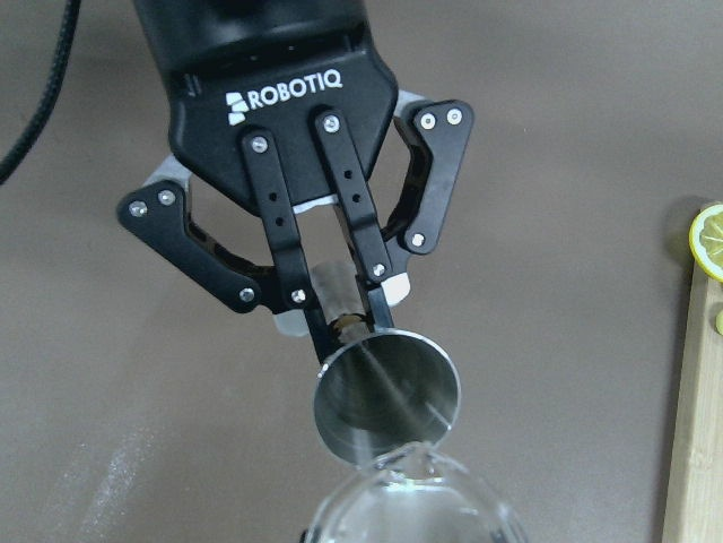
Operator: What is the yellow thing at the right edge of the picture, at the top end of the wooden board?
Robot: a cut lemon
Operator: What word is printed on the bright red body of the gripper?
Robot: The gripper's body is black, not red, and the word on it is ROBOTIQ.
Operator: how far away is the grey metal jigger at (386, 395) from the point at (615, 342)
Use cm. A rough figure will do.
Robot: 27
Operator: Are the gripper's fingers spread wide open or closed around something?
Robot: closed around something
